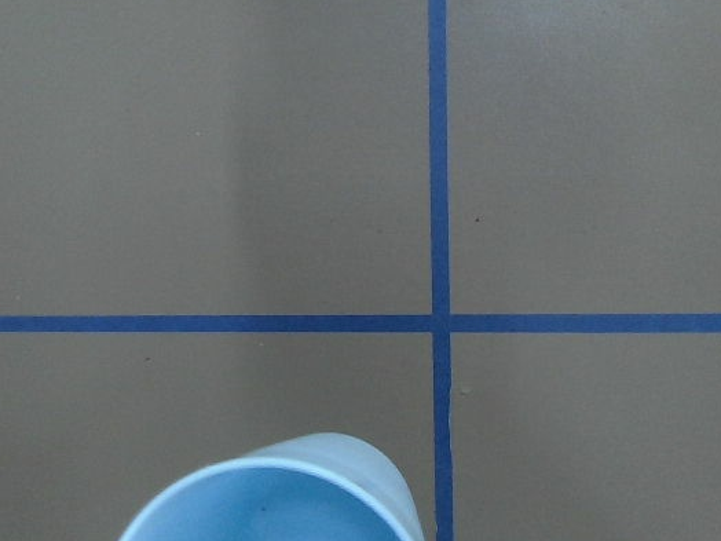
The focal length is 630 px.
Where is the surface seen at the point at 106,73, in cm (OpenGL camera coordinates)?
(-15.3, 11.9, -38.3)

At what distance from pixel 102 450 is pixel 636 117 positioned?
1.191 feet

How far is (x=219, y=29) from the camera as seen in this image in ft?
1.22

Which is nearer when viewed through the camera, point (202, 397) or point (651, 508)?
point (651, 508)

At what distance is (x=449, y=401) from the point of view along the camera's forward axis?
355mm

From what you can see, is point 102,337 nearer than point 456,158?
No

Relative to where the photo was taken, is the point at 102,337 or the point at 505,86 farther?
the point at 102,337

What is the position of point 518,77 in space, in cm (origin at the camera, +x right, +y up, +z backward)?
(8.6, 10.6, -34.3)

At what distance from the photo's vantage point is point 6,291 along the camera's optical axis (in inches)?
15.70

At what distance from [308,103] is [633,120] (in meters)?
0.18

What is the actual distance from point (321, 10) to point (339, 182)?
0.10 m

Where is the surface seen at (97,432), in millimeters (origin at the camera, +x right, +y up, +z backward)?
(-160, -99, -391)

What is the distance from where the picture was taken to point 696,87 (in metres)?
0.33

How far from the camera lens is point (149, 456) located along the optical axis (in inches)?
15.18

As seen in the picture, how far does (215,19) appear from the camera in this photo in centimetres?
37.1

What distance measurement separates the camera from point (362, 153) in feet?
1.18

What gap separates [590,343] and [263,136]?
21.7 centimetres

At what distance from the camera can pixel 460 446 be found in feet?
1.16

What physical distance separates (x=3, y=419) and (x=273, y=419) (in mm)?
174

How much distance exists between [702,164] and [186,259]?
11.47 inches

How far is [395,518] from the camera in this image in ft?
0.66
